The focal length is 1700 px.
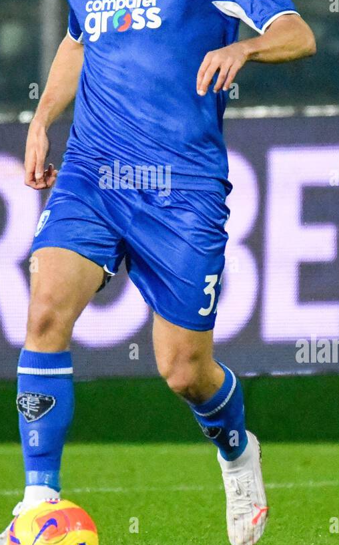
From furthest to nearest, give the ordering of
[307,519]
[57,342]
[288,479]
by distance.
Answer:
[288,479], [307,519], [57,342]

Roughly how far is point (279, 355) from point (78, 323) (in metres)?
1.03

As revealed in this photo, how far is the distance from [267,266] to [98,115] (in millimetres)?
3757

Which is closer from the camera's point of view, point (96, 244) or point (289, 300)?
point (96, 244)

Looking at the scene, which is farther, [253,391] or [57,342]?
[253,391]

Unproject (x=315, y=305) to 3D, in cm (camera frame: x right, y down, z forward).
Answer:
(73, 17, 858)

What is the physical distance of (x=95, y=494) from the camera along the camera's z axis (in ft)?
22.5

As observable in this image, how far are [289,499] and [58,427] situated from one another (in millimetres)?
2164

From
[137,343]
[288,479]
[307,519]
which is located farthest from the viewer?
[137,343]

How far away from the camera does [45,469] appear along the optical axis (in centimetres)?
463

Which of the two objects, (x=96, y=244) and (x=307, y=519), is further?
(x=307, y=519)

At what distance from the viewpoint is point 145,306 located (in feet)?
28.4

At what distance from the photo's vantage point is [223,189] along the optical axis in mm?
5046

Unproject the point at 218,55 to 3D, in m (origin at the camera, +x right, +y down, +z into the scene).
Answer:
(0.13, -0.56, 4.43)

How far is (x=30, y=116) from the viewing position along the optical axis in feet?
29.2

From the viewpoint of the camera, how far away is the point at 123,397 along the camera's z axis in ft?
29.2

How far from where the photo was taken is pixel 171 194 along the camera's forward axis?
4.89m

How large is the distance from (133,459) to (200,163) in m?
3.51

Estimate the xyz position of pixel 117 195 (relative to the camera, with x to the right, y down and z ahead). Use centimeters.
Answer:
(-15, -22, 485)

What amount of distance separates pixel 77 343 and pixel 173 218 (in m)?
3.92

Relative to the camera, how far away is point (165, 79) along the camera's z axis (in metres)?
4.87

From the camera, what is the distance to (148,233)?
16.0 ft

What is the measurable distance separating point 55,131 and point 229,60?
14.5 ft
